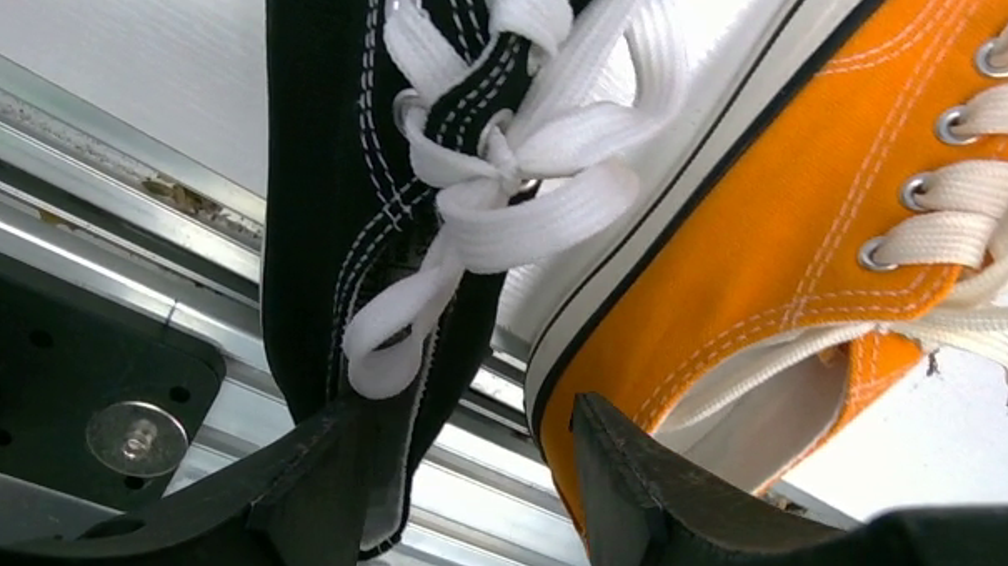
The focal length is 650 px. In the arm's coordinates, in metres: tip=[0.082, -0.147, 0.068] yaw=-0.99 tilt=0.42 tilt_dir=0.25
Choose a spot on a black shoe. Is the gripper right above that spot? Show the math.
Black shoe: pixel (350, 210)
Where the gripper would land: (450, 294)
Error right in the picture: about -0.022 m
Error up in the picture: about 0.048 m
Picture right, in the arm's axes = (cos(yaw), sin(yaw)) = (cos(-0.99), sin(-0.99)) = (0.549, -0.836)
Picture up, in the arm's axes = (-sin(yaw), cos(yaw)) = (0.836, 0.549)
Move = error right * picture right + error up * picture up = -0.022 * (0.549, -0.836) + 0.048 * (0.836, 0.549) = (0.028, 0.045) m
Target = tip + move = (0.082, -0.147) + (0.028, 0.045) = (0.110, -0.102) m
Distance to move = sqrt(0.028^2 + 0.045^2) = 0.053 m
Lined up (within 0.02 m)? 0.053 >= 0.02, so no
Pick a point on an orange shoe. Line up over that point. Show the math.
Orange shoe: pixel (835, 238)
Where the gripper would land: (450, 294)
Error right in the picture: about 0.087 m
Error up in the picture: about 0.034 m
Picture right, in the arm's axes = (cos(yaw), sin(yaw)) = (cos(-0.99), sin(-0.99)) = (0.549, -0.836)
Picture up, in the arm's axes = (-sin(yaw), cos(yaw)) = (0.836, 0.549)
Move = error right * picture right + error up * picture up = 0.087 * (0.549, -0.836) + 0.034 * (0.836, 0.549) = (0.076, -0.054) m
Target = tip + move = (0.082, -0.147) + (0.076, -0.054) = (0.158, -0.201) m
Distance to move = sqrt(0.076^2 + (-0.054)^2) = 0.093 m
Lined up before the move (within 0.02 m)? 0.093 >= 0.02, so no
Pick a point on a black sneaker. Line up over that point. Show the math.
Black sneaker: pixel (369, 2)
Where the gripper would land: (450, 294)
Error right in the picture: about -0.016 m
Error up in the picture: about 0.083 m
Picture right, in the arm's axes = (cos(yaw), sin(yaw)) = (cos(-0.99), sin(-0.99)) = (0.549, -0.836)
Picture up, in the arm's axes = (-sin(yaw), cos(yaw)) = (0.836, 0.549)
Move = error right * picture right + error up * picture up = -0.016 * (0.549, -0.836) + 0.083 * (0.836, 0.549) = (0.061, 0.059) m
Target = tip + move = (0.082, -0.147) + (0.061, 0.059) = (0.143, -0.088) m
Distance to move = sqrt(0.061^2 + 0.059^2) = 0.085 m
Lined up before the move (within 0.02 m)? 0.085 >= 0.02, so no
